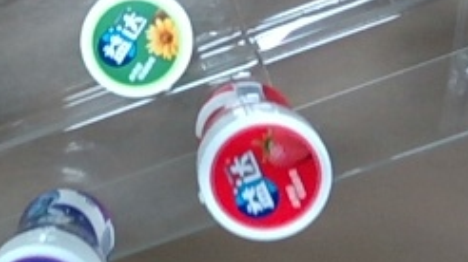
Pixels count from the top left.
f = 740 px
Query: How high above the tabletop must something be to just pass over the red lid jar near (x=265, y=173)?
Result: Its top is 9.1 inches up.
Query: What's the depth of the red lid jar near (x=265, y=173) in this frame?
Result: About 11.8 inches.
